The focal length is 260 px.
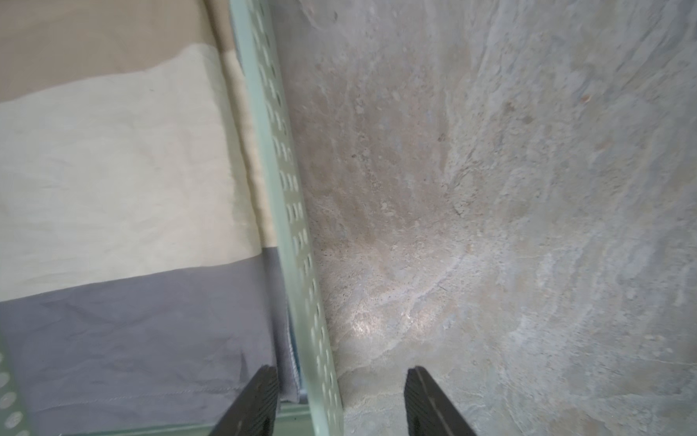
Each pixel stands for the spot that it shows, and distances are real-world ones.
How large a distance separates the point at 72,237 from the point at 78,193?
0.098 feet

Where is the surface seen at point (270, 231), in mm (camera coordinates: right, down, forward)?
(-54, 9, 180)

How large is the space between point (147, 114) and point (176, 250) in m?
0.085

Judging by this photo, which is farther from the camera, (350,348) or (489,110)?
(350,348)

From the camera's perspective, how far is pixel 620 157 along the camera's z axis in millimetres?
168

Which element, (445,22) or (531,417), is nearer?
(445,22)

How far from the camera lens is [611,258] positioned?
174 mm

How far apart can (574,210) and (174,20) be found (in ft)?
0.912

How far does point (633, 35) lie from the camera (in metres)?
0.161

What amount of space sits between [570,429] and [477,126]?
0.209m

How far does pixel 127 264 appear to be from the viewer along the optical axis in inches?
7.16

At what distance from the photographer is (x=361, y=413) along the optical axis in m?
0.193

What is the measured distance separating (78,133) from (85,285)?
99mm

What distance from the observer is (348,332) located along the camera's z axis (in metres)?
0.187

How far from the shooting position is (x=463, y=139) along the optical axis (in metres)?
0.171

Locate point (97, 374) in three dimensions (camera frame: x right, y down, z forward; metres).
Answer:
(-0.187, 0.108, 0.190)

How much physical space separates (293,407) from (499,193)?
20.2 centimetres

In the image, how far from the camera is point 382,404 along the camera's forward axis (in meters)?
0.192

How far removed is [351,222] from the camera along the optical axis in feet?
0.590

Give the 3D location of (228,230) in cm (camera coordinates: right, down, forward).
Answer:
(-8.2, 0.8, 17.8)
